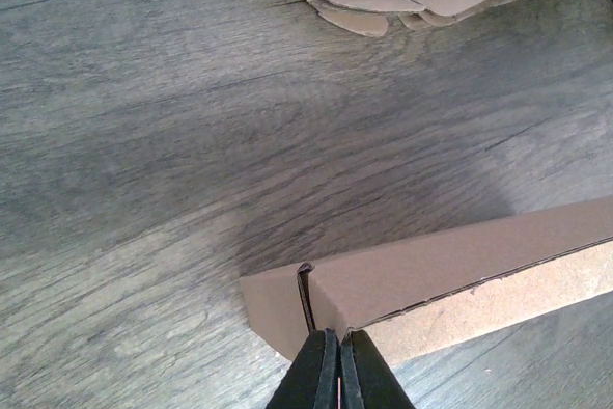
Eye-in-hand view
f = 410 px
For the tool tip to get to the box seen at (427, 293), move it 0.02 m to the right, 0.01 m up and 0.01 m forward.
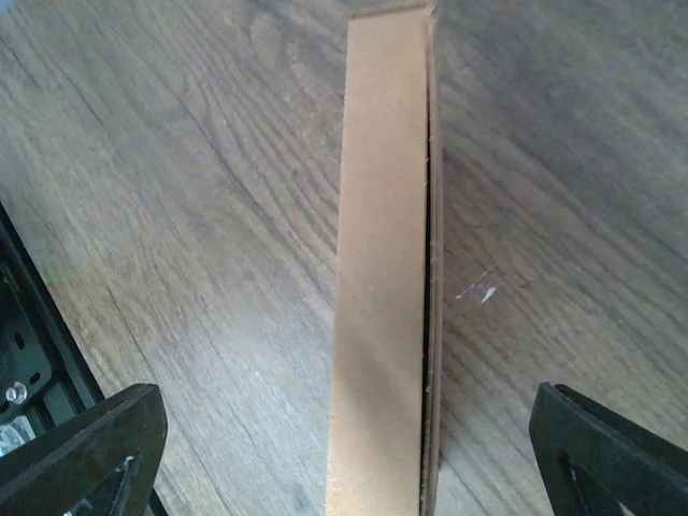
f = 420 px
For the tool tip to get to the box seen at (383, 440), move it 0.01 m to the right, 0.03 m down and 0.02 m forward.
